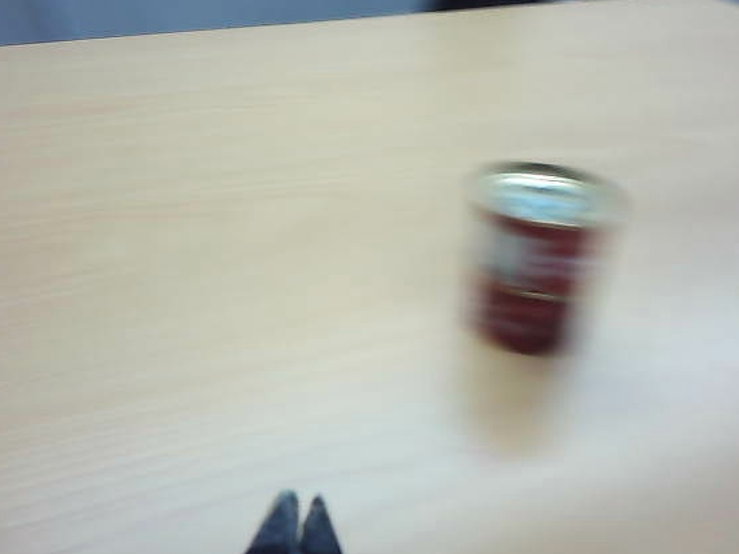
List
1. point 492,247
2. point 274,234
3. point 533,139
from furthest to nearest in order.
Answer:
point 533,139, point 274,234, point 492,247

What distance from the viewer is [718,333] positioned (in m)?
0.306

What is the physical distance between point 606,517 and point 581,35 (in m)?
0.612

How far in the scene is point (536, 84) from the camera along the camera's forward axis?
0.565 metres

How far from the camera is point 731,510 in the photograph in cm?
22.9

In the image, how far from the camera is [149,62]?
57.5cm

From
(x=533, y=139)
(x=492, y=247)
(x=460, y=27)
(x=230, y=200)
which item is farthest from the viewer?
(x=460, y=27)

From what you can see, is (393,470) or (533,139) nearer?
(393,470)

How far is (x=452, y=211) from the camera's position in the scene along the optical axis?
0.387 metres

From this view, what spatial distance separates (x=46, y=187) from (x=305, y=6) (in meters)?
1.664

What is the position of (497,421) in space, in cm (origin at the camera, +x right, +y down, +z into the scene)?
(5.4, 6.1, 25.7)

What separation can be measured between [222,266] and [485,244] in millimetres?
146

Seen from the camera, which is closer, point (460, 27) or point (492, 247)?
point (492, 247)

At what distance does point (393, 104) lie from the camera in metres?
0.518

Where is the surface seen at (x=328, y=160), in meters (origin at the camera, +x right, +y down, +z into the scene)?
(-0.030, -0.083, 0.434)

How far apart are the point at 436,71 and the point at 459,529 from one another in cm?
46.7

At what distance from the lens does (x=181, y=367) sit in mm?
274

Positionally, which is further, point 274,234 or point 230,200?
point 230,200

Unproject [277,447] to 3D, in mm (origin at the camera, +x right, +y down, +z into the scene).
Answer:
(-37, 69, 243)

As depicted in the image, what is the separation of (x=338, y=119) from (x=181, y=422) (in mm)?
308

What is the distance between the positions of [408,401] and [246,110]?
32.3 centimetres

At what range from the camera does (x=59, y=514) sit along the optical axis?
0.713ft

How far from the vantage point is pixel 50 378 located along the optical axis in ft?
0.874
